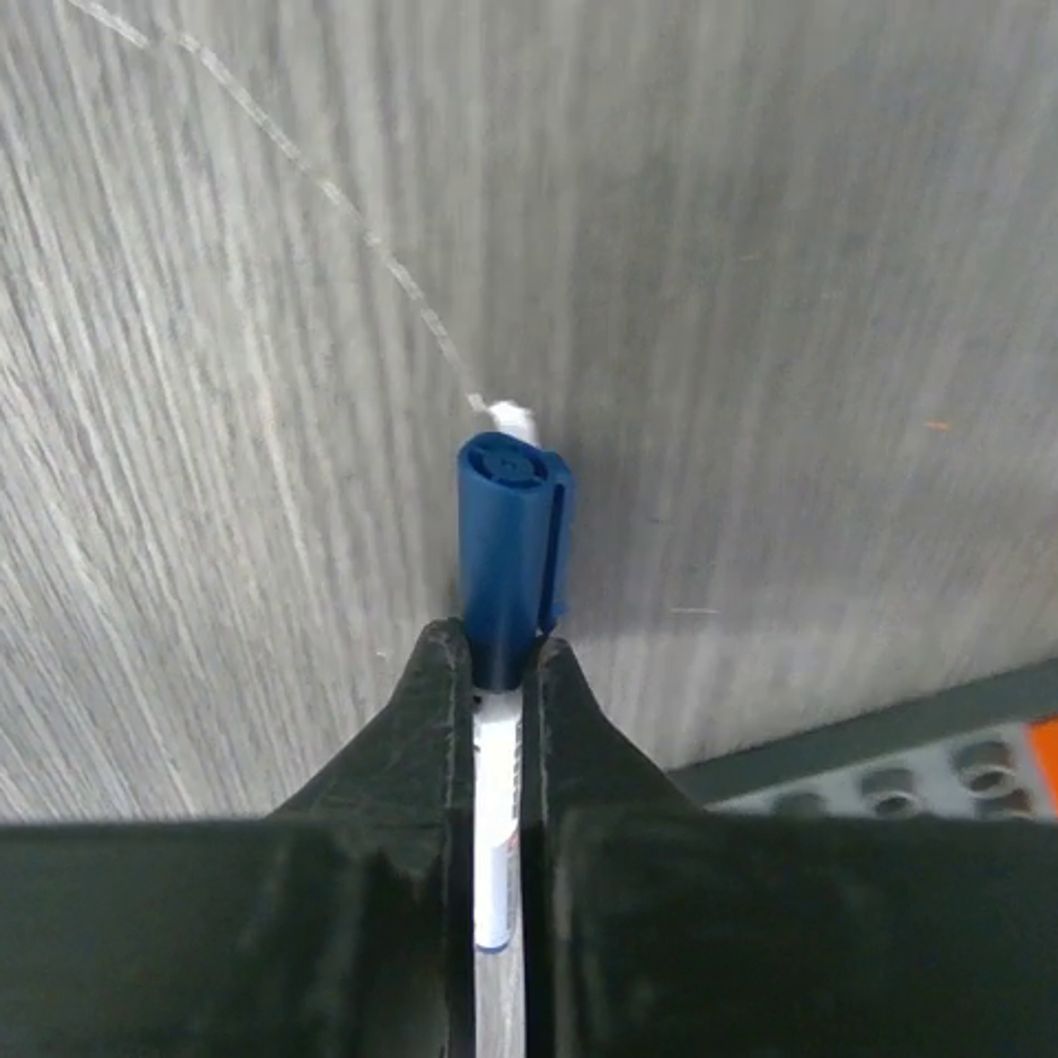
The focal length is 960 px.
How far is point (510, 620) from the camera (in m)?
0.131
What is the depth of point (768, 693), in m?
0.163
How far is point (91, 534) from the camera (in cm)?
14.5
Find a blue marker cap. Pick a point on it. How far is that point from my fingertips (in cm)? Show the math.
Where the fingertips would meet: at (504, 657), depth: about 14.9 cm
Blue marker cap: at (512, 474), depth: about 11.8 cm
Forward = object depth - fingertip depth = 11.8 - 14.9 = -3.1 cm
Right of the fingertips: about 0.2 cm
Down from the fingertips: about -2.6 cm
Distance = sqrt(forward^2 + right^2 + down^2) = sqrt((-3.1)^2 + 0.2^2 + (-2.6)^2) = 4.1 cm
